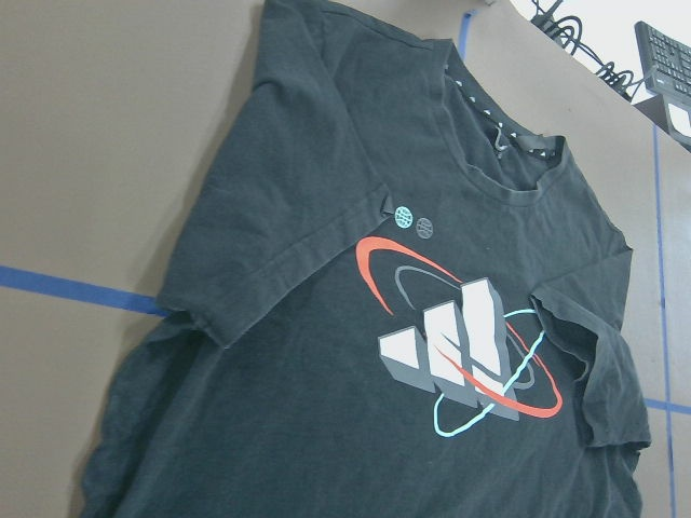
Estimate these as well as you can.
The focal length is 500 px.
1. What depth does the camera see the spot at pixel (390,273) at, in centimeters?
39.0 centimeters
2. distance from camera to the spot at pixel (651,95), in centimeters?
97.3 centimeters
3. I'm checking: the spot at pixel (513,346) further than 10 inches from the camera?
Yes
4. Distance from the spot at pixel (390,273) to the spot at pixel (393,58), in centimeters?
18.6 centimeters
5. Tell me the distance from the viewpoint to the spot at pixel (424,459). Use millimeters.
381 millimeters
